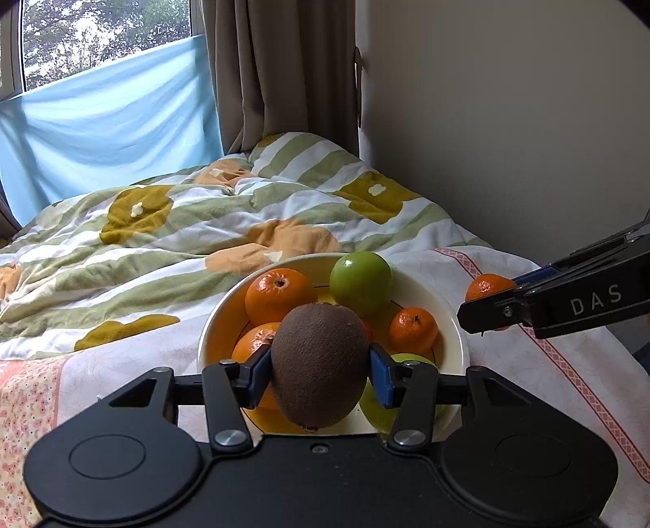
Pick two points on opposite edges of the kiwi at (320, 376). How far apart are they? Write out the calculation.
Real size ≈ 5.9 cm
Edge pixels: (319, 303), (321, 428)
Size in pixels = √((321 - 319)² + (428 - 303)²) = 125 px
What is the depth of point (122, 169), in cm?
109.5
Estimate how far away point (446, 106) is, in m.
0.785
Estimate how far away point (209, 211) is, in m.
0.702
